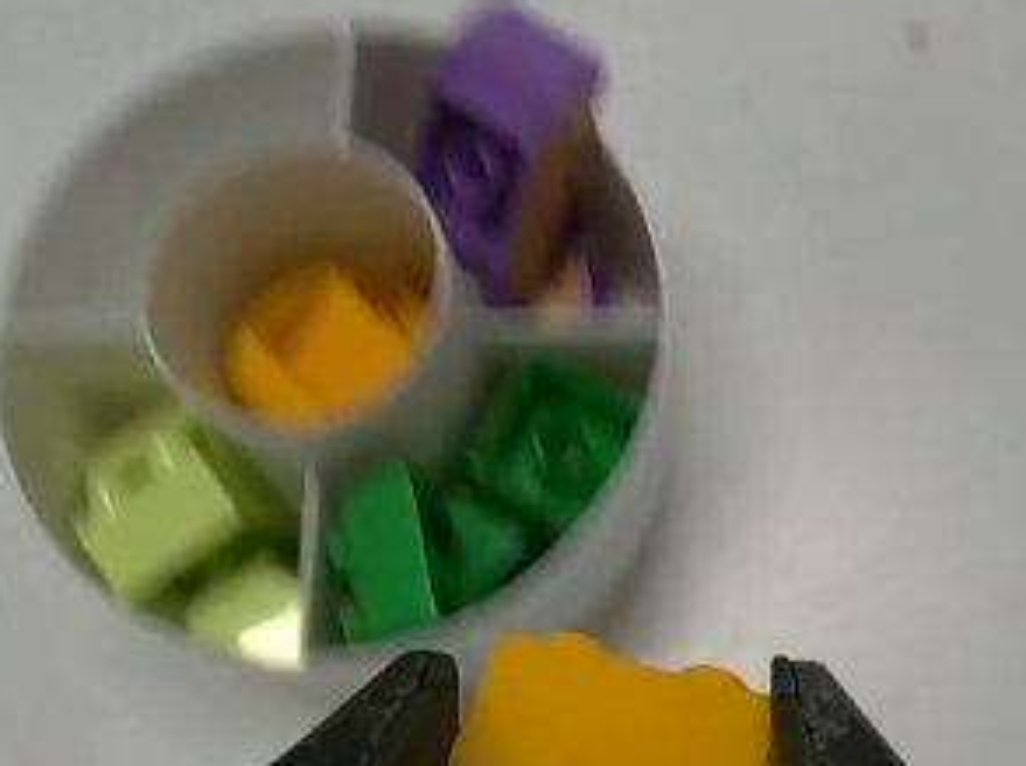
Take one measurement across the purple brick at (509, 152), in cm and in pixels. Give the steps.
Real size ≈ 3.7 cm
Endpoints: (420, 126), (574, 172)
Size in pixels = √((574 − 420)² + (172 − 126)²) = 161 px
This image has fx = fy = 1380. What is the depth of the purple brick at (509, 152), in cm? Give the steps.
Depth = focal length × real size / size in pixels = 1380 × 3.7 / 161 = 31.7 cm
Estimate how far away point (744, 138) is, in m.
0.41
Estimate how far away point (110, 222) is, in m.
0.32
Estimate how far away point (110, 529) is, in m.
0.29
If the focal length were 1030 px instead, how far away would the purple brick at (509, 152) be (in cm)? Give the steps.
Depth = focal length × real size / size in pixels = 1030 × 3.7 / 161 = 23.7 cm
